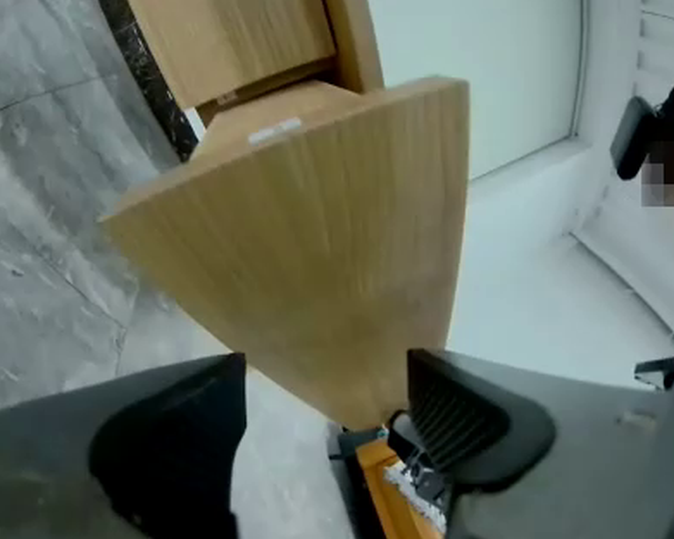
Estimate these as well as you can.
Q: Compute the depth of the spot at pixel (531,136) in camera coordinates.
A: 129.8 centimeters
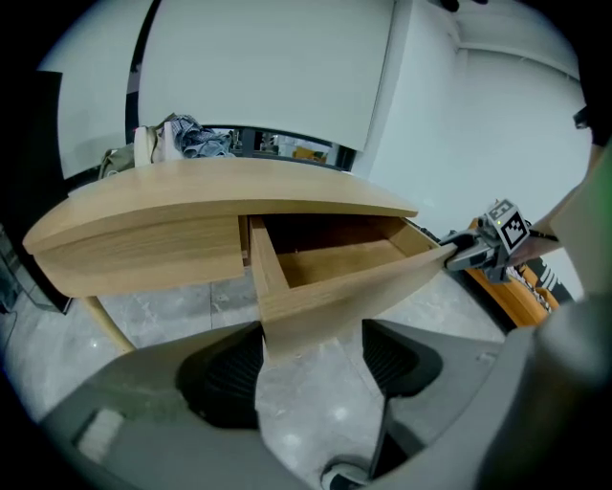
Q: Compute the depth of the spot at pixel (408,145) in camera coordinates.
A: 100.3 centimeters
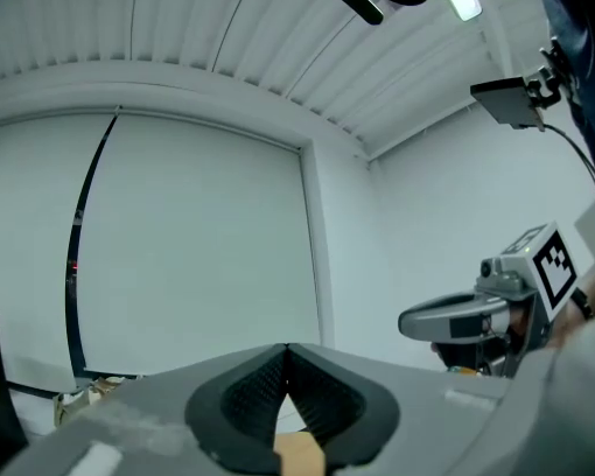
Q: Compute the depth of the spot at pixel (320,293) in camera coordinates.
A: 138.6 centimeters
